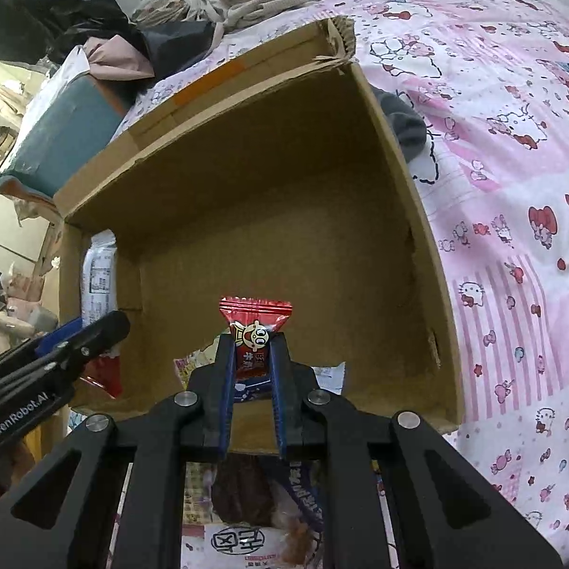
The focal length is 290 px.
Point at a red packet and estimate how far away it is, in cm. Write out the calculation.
Pixel: (252, 319)
Endpoints: (255, 298), (255, 376)
Apparent size = 376 - 298 = 78 px
Actual size ≈ 3.5 cm
Distance from the camera = focal length · actual size / apparent size = 290 · 3.5 / 78 = 13.0 cm
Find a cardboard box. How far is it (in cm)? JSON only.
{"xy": [283, 191], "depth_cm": 24.3}
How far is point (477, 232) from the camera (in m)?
0.166
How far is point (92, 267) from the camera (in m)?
0.172
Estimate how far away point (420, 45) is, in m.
0.257
